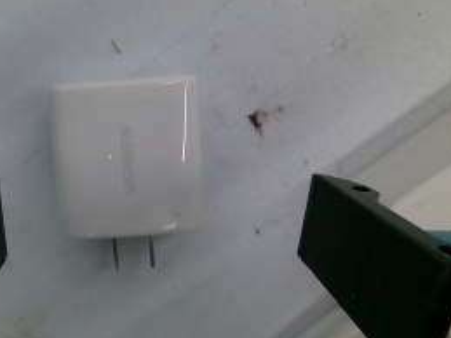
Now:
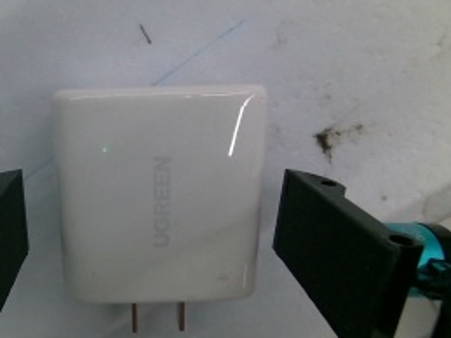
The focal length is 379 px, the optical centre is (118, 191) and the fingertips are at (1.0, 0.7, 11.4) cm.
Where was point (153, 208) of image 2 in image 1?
[121, 165]
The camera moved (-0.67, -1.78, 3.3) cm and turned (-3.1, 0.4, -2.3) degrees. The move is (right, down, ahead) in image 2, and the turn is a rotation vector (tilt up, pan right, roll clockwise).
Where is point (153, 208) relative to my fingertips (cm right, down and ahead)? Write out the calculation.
In image 1: (121, 165)
Lens distortion: small
With the camera's turn undone = (121, 165) rotated by (3.1, -0.4, 2.3) degrees = (120, 144)
Shift in y = 144 - 208 = -64 px
Pixels from centre = 144 - 191 = -47 px
Depth = (focal length * move down - pixels from centre * move ahead) / shift = (379 * (-1.78) - (-47) * 3.3) / (-64) = (-674.62 - (-155.1)) / (-64) = -519.52 / (-64) = 8.1 cm
Right of the camera = (x - centre x) * depth / focal length = (153 - 118) * 8.1 / 379 = 0.7 cm
Down from the camera = (y - centre y) * depth / focal length = (208 - 191) * 8.1 / 379 = 0.4 cm
From the fingertips = (right, down, depth) - fingertips = (0.7, 0.4, 8.1) - (1.0, 0.7, 11.4) = (-0.3, -0.3, -3.3) cm
Would the fingertips close on that exact spot? maybe
